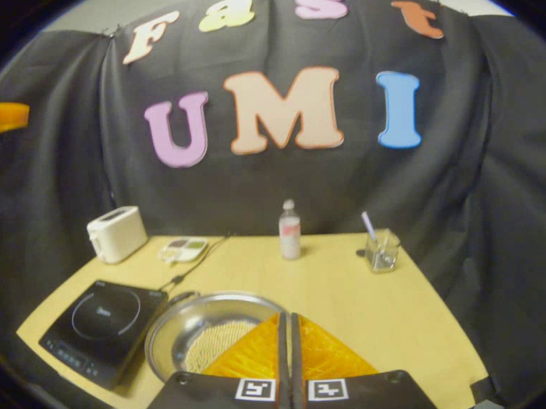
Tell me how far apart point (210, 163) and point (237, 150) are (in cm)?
11.3

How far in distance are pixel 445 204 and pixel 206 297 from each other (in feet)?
2.837

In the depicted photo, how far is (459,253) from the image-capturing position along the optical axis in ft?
2.338

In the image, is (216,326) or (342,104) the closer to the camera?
(216,326)

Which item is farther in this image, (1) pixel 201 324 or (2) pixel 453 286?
(2) pixel 453 286

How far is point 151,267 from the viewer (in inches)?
25.02

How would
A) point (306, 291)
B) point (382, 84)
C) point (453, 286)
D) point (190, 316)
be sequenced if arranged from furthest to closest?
point (453, 286) → point (382, 84) → point (306, 291) → point (190, 316)

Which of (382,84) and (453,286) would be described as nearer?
(382,84)

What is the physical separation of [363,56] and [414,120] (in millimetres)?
303

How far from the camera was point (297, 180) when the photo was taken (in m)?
0.755

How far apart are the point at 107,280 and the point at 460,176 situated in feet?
4.238

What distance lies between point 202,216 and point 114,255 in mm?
382

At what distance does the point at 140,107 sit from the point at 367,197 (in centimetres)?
95.6

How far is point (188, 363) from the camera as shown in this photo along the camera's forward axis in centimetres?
28.7

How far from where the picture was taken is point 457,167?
25.02 inches

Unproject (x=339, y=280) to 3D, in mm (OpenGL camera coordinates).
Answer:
(172, -222, -544)

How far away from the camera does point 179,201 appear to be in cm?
83.8

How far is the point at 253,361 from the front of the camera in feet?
0.264

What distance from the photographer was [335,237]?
2.614 feet

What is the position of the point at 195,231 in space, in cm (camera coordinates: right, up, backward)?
(-31.3, -12.1, -88.0)

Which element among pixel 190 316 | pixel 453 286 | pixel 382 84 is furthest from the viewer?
pixel 453 286

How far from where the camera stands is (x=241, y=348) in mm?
92

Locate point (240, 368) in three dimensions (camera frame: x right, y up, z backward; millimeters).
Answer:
(-16, -81, -75)
